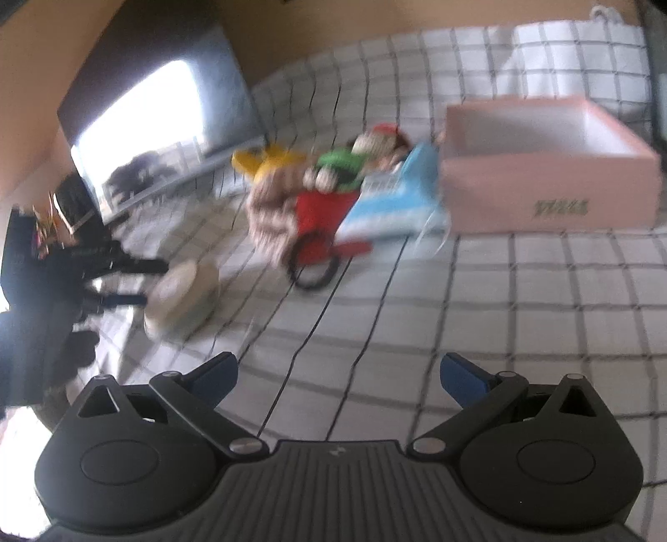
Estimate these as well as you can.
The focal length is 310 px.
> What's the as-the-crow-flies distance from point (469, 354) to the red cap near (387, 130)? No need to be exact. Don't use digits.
Two hundred ninety-nine millimetres
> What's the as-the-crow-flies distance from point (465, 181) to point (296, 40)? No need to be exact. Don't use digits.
Four hundred five millimetres
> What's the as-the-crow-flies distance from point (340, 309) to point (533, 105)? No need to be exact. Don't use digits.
Three hundred fifty-four millimetres
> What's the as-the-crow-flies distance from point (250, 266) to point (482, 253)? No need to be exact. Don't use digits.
Two hundred sixty-two millimetres
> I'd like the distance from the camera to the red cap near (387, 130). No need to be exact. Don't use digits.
Three hundred sixty-three millimetres
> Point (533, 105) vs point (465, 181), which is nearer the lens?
Point (465, 181)
